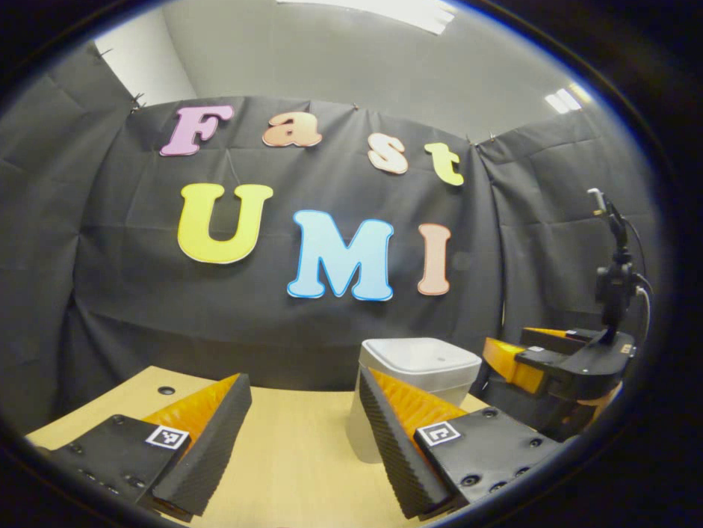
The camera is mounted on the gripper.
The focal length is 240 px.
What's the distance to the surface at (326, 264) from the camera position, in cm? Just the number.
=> 86
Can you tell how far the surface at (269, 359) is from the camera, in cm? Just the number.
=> 76
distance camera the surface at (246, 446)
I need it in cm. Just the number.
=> 36
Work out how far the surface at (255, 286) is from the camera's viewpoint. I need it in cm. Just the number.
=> 78
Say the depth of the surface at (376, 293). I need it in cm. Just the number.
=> 91
